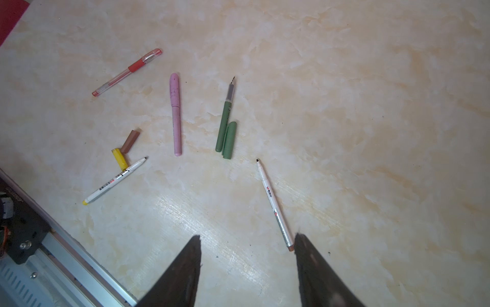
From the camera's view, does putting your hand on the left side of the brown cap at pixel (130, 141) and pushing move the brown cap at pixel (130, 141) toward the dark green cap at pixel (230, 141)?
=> yes
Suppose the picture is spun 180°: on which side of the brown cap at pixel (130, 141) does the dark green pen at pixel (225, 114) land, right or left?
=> left
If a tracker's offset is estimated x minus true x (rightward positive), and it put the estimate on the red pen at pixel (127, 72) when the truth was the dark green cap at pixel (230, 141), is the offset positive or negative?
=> negative
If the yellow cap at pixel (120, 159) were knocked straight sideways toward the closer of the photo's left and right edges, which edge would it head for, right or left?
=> left
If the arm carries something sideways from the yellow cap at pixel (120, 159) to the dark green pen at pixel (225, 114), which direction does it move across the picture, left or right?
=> right
